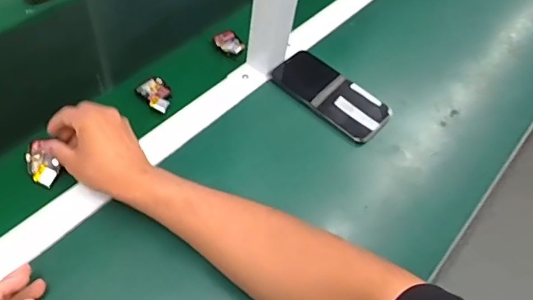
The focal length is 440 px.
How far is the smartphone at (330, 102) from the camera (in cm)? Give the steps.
Edge pixels: (283, 61), (380, 129)
Real span across the line of sight ≈ 16.2 cm
Span in pixels = √((380 − 283)² + (129 − 61)²) = 118 px
Depth = focal length × real span / span in pixels = 440 × 16.2 / 118 = 60.4 cm
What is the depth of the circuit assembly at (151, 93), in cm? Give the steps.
Edge pixels: (139, 85), (166, 112)
Real span across the line of sight ≈ 5.1 cm
Span in pixels = √((166 − 139)² + (112 − 85)²) = 38 px
Depth = focal length × real span / span in pixels = 440 × 5.1 / 38 = 59.1 cm
